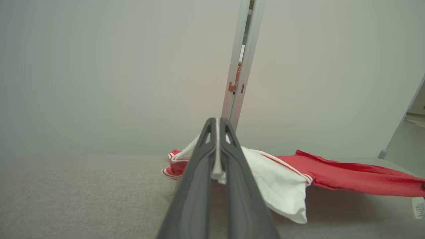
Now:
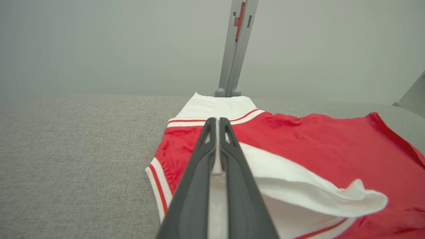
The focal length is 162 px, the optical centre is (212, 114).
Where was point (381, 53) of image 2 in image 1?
[358, 111]
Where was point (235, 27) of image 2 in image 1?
[231, 93]
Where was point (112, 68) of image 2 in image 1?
[121, 125]
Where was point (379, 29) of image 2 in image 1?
[352, 91]
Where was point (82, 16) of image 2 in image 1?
[103, 83]
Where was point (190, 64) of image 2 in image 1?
[192, 122]
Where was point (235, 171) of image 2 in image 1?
on the gripper
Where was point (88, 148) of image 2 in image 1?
[110, 214]
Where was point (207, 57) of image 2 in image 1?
[206, 116]
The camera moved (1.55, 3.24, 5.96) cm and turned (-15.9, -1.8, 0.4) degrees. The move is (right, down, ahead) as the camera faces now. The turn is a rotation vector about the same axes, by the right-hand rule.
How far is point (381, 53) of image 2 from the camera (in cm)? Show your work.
In image 1: (358, 111)
Lens distortion: too large to triangulate
Depth ≈ 64.3 cm
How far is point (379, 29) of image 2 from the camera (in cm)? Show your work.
In image 1: (352, 91)
Lens distortion: too large to triangulate
Depth ≈ 57.7 cm
